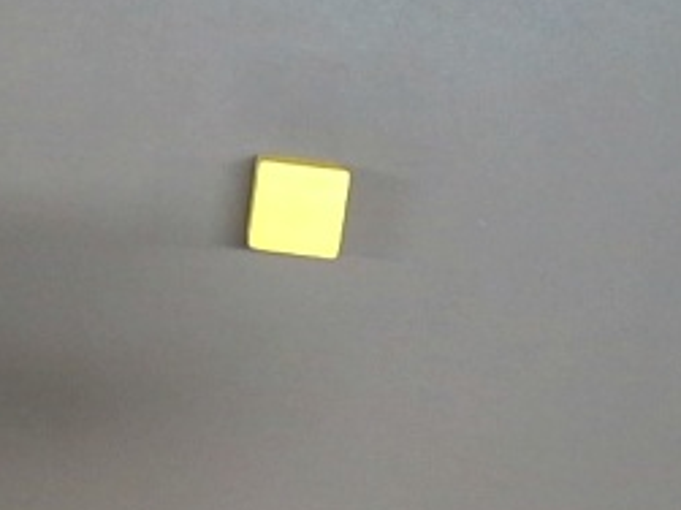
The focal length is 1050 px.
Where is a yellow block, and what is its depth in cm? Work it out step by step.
Location: (297, 199)
Endpoints: (293, 252), (304, 160)
Apparent span = sqrt((304 - 293)^2 + (252 - 160)^2) = 93 px
Actual span ≈ 5.0 cm
Distance = focal length * actual span / apparent span = 1050 * 5.0 / 93 = 56.5 cm
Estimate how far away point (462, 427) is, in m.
0.641
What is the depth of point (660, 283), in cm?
61.9
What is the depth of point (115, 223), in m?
0.623
